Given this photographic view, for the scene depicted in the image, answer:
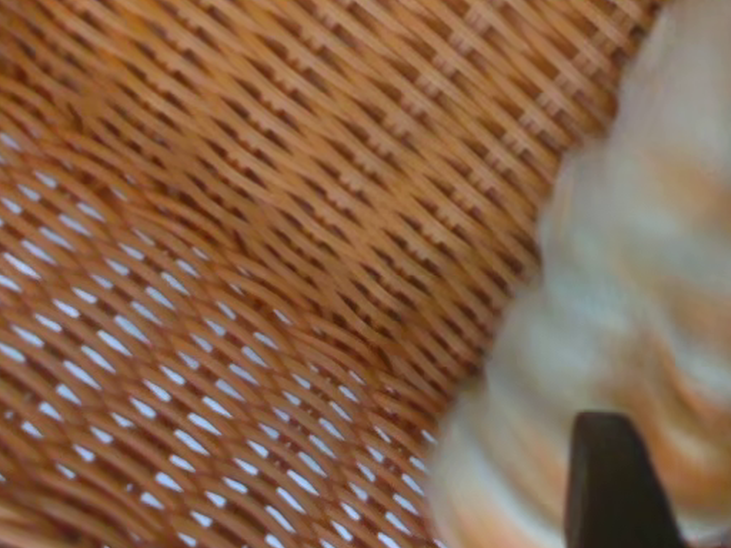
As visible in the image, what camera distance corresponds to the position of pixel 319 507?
0.613 ft

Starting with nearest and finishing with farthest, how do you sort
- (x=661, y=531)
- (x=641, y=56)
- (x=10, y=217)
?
1. (x=661, y=531)
2. (x=641, y=56)
3. (x=10, y=217)

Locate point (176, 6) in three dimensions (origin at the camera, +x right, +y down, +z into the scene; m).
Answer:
(-0.042, -0.060, 0.194)

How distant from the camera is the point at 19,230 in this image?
185 mm

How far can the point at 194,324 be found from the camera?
0.195 m

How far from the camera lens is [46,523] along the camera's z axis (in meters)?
0.151

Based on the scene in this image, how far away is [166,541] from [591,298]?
9.0 centimetres

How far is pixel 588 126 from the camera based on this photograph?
0.605 ft

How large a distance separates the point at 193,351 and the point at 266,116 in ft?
0.181

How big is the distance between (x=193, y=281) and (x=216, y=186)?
0.077ft

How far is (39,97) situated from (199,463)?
0.093 m

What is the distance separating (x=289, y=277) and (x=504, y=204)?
54mm

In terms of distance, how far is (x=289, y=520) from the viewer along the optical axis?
182 millimetres

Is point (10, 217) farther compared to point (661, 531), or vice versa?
point (10, 217)

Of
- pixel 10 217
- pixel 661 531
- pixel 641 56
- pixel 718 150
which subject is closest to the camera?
pixel 661 531

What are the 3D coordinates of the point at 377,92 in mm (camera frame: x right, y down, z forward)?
(3, -40, 192)

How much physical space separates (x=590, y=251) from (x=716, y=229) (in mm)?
22

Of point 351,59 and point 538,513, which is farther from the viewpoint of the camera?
point 351,59

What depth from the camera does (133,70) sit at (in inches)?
7.97

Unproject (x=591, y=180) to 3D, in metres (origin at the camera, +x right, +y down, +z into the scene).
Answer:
(0.041, -0.017, 0.158)

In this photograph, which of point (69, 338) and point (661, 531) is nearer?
point (661, 531)

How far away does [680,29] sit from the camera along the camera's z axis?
0.491ft

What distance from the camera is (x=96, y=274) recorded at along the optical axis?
0.188 meters
